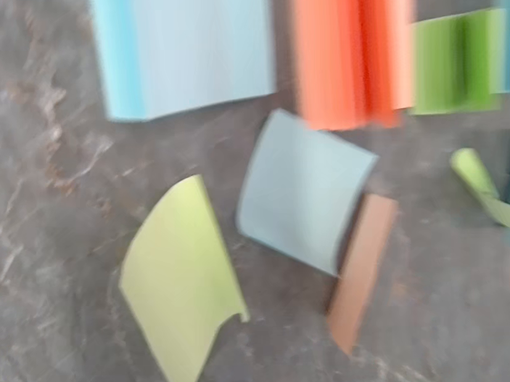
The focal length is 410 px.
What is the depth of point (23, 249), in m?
0.165
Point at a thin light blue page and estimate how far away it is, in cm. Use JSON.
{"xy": [306, 170], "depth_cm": 22.7}
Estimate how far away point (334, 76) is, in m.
0.197
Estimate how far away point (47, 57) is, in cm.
15.7
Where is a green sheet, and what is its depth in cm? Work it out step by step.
Pixel: (179, 283)
Opposite edges: (135, 318), (237, 282)
Apparent span = sqrt((237 - 135)^2 + (318 - 282)^2) = 108 px
Physical span: about 5.5 cm
Depth = focal length * physical span / apparent span = 410 * 5.5 / 108 = 20.9 cm
